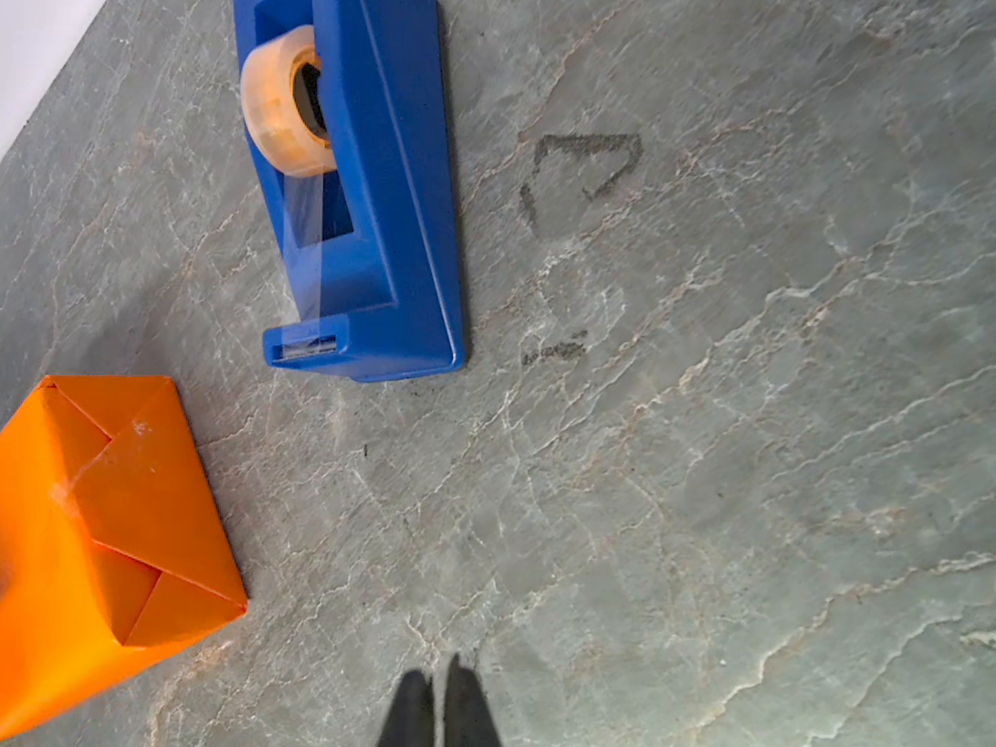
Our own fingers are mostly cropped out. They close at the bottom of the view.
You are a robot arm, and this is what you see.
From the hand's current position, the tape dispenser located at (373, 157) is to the left.
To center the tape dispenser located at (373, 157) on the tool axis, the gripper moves 1.9 cm left and 4.7 cm up.
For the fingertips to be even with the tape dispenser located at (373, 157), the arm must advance 16.3 cm.
